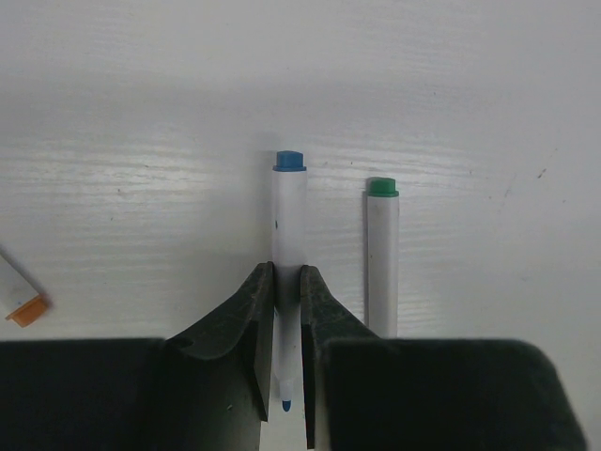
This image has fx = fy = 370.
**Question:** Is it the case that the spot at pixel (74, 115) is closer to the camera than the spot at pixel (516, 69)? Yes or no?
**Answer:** yes

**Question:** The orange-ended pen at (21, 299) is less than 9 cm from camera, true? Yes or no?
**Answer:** no

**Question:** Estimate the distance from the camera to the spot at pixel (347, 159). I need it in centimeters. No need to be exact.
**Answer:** The spot at pixel (347, 159) is at a depth of 15 cm.

